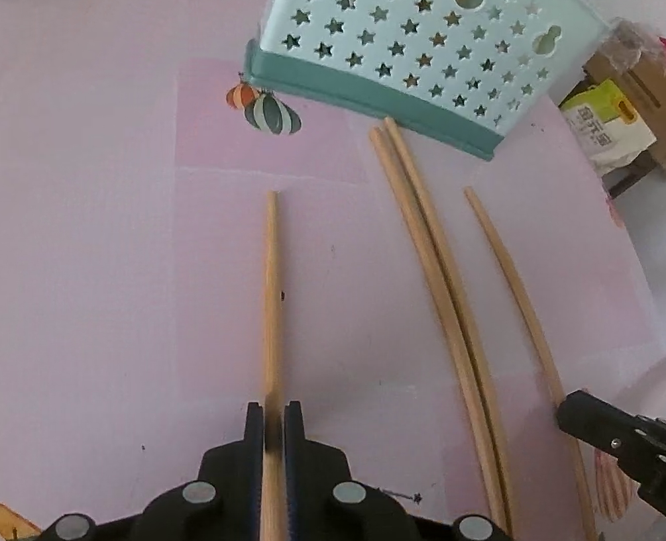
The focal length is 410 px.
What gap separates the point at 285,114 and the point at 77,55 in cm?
13.2

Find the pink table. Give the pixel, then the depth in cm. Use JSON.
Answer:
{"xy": [41, 292], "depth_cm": 11.7}

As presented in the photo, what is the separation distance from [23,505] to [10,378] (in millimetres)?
43

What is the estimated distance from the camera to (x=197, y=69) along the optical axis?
0.684 ft

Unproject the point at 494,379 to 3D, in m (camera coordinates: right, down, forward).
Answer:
(0.081, 0.051, 0.184)

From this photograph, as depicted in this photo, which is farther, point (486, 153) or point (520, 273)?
point (486, 153)

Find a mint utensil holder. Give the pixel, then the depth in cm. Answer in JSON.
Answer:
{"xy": [405, 40], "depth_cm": 20.2}

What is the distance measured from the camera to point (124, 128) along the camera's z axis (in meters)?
0.166

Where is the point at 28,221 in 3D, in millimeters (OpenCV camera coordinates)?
(-117, -23, 126)

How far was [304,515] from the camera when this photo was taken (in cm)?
7.2

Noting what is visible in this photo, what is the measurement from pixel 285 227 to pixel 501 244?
0.139 m

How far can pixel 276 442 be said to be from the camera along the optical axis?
12.5cm

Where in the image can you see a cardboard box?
(657, 93)

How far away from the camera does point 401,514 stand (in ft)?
0.233

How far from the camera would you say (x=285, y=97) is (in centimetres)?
22.4

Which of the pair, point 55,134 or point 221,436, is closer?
point 221,436

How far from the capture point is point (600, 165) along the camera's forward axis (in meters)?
1.061

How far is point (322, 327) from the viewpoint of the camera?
15.8 cm

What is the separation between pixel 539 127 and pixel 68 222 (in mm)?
439

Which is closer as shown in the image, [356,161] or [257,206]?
[257,206]
